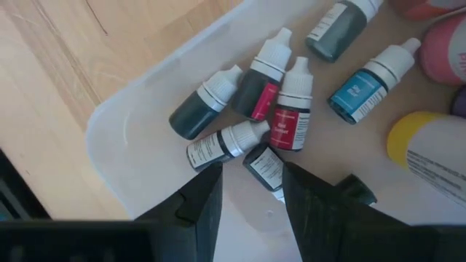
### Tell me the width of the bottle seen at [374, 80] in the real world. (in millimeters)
17

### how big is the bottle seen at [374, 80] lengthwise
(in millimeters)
51

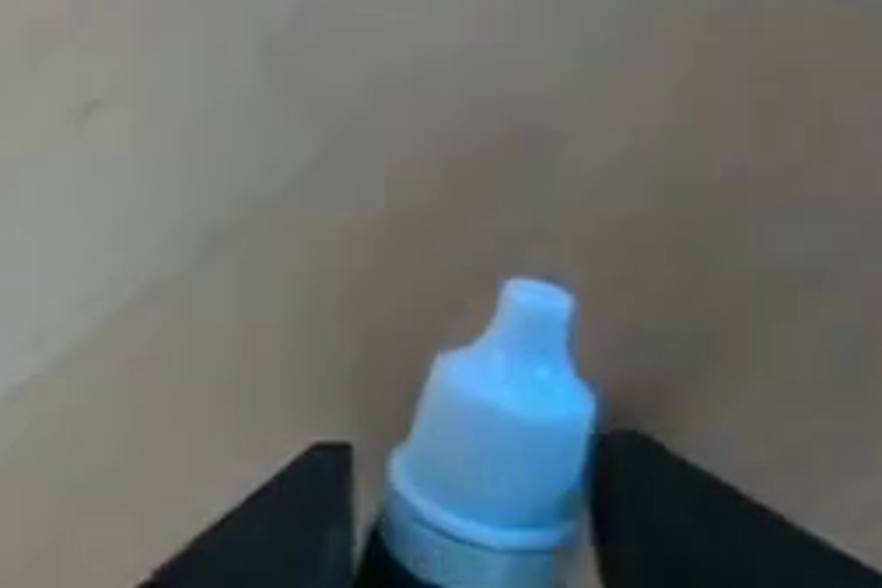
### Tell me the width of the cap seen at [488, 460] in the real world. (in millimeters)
15

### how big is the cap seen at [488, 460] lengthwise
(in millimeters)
24

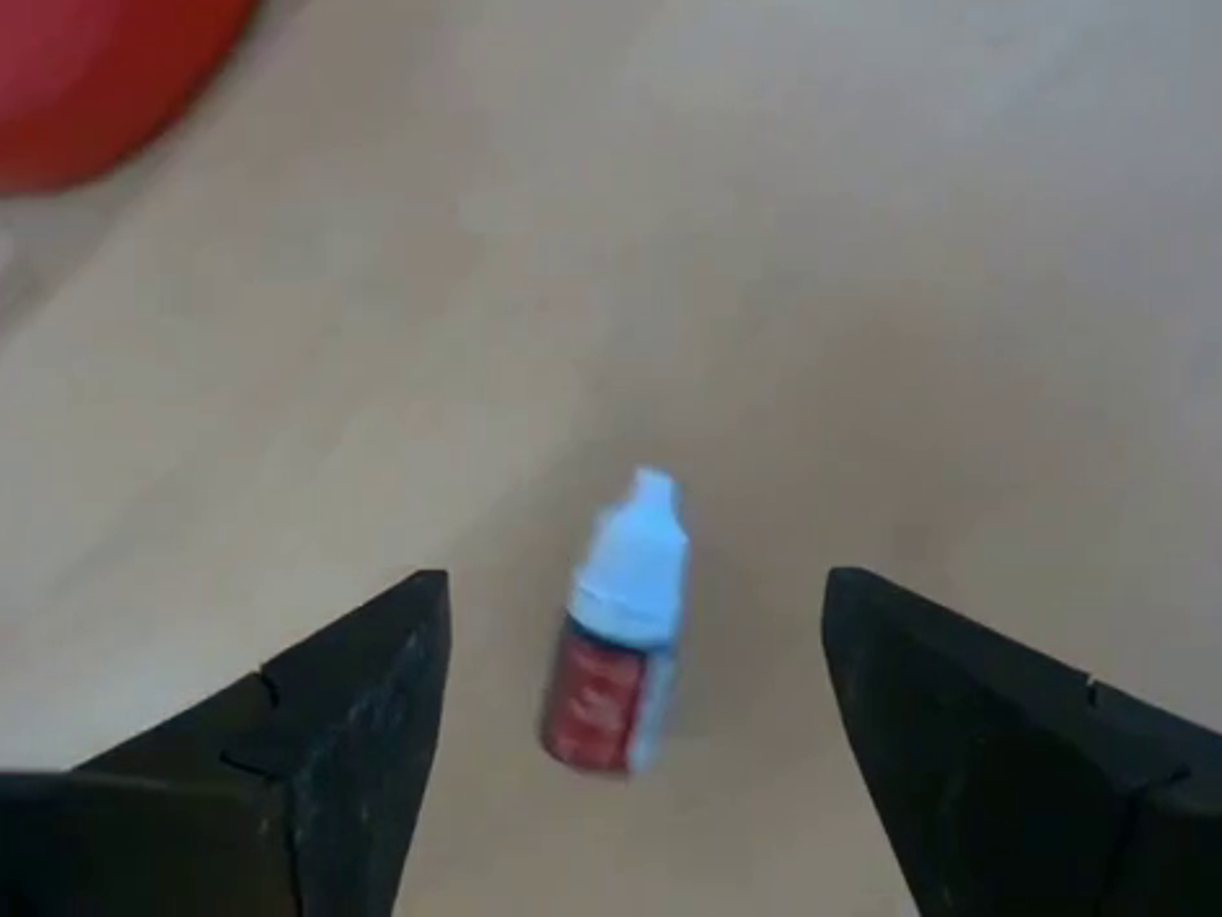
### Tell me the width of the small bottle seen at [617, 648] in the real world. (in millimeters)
19

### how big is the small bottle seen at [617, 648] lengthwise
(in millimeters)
54

